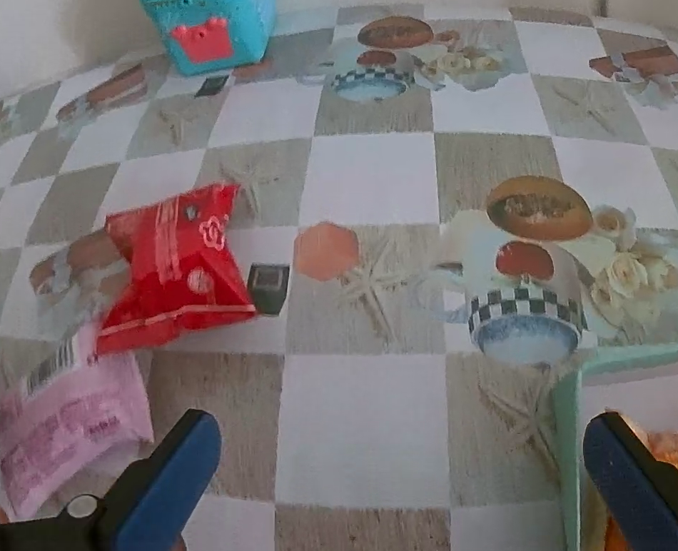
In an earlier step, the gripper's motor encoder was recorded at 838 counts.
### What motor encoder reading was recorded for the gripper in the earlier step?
The recorded motor encoder reading was 838 counts.

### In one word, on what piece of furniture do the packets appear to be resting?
Table

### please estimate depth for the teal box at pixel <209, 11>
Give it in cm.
Around 23.7 cm.

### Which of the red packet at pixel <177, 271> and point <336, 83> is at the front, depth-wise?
The red packet at pixel <177, 271>.

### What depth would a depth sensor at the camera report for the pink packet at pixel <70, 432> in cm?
Around 14.5 cm.

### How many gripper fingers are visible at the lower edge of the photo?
Two gripper fingers are visible.

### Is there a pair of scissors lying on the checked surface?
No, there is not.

